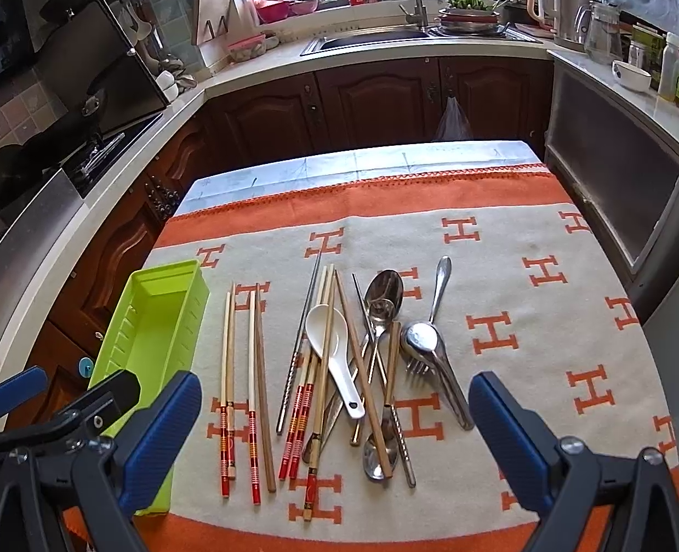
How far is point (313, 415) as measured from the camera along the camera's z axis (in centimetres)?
28.1

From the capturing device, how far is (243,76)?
2.752 ft

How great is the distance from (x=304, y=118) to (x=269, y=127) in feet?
0.389

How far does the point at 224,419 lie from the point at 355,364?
13.7 cm

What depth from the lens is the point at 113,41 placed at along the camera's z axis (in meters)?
0.592

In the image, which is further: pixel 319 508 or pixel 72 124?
pixel 72 124

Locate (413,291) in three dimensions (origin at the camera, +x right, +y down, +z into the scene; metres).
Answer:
(0.079, 0.017, 0.352)

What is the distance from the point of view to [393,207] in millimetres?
448

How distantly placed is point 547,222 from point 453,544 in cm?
38.6

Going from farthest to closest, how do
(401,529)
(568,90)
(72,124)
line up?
(568,90), (72,124), (401,529)

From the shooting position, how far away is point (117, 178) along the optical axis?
0.533 metres

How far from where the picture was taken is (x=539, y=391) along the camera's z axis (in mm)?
251

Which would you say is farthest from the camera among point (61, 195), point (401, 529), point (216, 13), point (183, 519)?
point (216, 13)

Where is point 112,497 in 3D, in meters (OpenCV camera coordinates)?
(-0.049, 0.048, 0.048)

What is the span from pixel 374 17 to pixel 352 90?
0.572m

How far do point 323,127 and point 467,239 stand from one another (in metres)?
0.745

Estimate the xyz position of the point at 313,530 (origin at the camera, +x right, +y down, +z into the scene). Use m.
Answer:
(-0.020, 0.202, 0.211)

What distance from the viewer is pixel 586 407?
226 mm

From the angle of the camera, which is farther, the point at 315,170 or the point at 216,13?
the point at 216,13

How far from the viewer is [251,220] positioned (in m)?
0.489

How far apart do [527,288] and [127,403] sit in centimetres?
36.5

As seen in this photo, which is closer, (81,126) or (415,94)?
(81,126)

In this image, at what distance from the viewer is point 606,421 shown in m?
0.210
